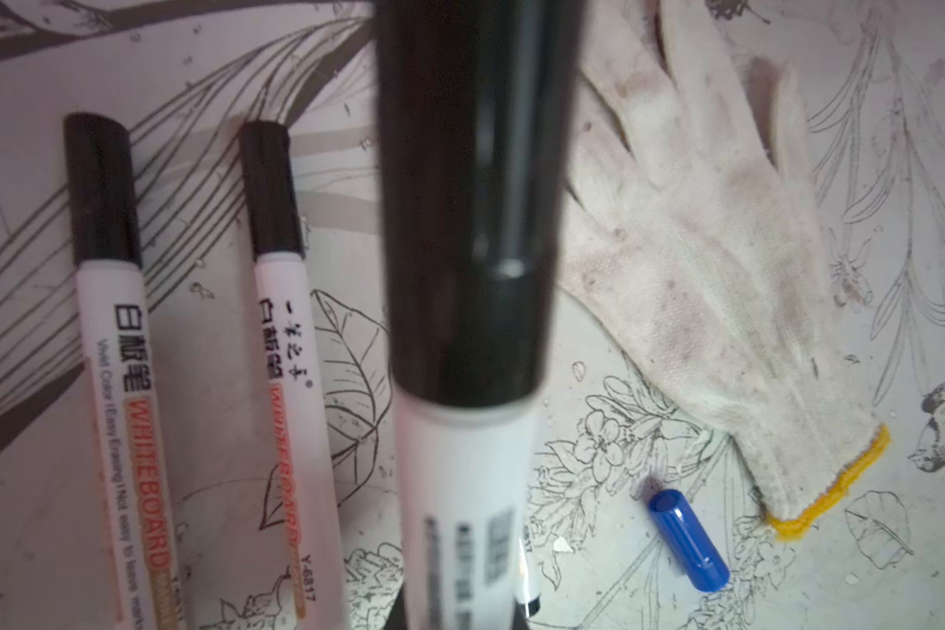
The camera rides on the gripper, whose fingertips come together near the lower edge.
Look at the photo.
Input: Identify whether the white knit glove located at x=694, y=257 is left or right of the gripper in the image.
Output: right
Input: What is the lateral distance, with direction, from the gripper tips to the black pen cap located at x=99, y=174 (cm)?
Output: left 9 centimeters
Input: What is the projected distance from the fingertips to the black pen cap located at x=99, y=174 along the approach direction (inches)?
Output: 2 inches
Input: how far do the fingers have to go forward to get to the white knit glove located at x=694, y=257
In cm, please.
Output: 10 centimeters
